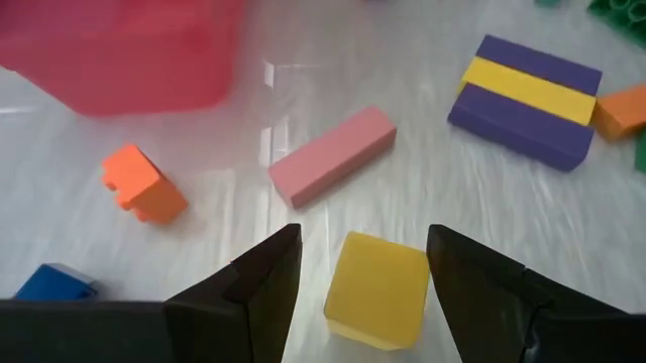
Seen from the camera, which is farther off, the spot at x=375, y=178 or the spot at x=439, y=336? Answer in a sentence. The spot at x=375, y=178 lies farther out.
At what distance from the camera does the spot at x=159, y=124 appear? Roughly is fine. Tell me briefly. About 0.22 metres from the camera.
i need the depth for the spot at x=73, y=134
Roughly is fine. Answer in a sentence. I'd say 0.22 metres.
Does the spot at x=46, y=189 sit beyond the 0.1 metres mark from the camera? Yes
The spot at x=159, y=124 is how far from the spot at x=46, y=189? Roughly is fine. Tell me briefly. Approximately 0.08 metres.
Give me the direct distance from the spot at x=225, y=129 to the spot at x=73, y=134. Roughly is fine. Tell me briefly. Close to 0.10 metres.
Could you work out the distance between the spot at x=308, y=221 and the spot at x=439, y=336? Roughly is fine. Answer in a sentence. I'd say 0.09 metres.
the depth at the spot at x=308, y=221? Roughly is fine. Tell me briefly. About 0.18 metres.
